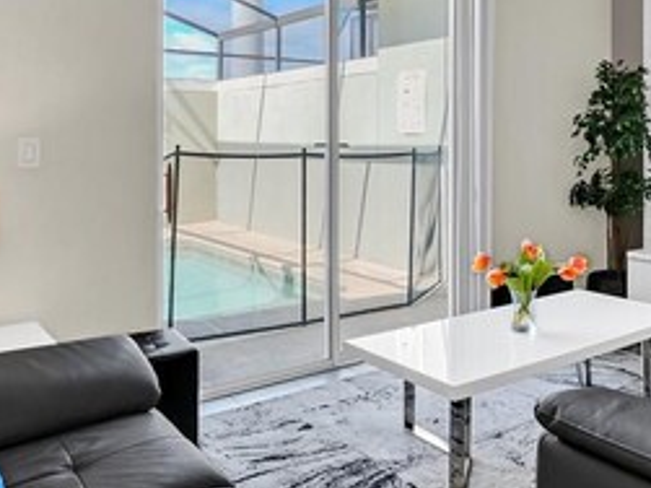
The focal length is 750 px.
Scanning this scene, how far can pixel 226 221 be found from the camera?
4060 mm

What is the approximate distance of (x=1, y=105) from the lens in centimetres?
320

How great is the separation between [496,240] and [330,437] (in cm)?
187

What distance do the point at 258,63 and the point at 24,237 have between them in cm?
134

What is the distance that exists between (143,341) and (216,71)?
145 centimetres

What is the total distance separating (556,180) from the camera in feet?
15.9

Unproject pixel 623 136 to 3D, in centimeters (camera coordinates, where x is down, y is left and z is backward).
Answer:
(-68, -191, -454)

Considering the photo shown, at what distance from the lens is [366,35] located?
13.7 ft

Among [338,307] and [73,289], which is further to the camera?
[338,307]

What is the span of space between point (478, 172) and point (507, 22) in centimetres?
97

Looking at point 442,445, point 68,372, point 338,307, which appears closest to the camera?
point 68,372

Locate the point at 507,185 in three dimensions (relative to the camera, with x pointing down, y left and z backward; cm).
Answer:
(-36, -115, -464)

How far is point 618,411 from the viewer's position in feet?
5.55

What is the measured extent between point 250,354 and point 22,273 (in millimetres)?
1254

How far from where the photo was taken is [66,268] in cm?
341

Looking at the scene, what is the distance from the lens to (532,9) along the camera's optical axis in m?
4.55

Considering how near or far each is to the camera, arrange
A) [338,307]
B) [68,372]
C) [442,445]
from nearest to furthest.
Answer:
[68,372]
[442,445]
[338,307]

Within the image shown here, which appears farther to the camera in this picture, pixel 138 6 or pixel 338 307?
pixel 338 307

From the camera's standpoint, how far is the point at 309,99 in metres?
4.03

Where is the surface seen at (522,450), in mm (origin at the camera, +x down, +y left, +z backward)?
(796, -781, -2988)

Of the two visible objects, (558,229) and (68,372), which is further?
(558,229)

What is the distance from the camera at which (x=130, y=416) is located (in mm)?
2399

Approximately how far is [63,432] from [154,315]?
1342 millimetres
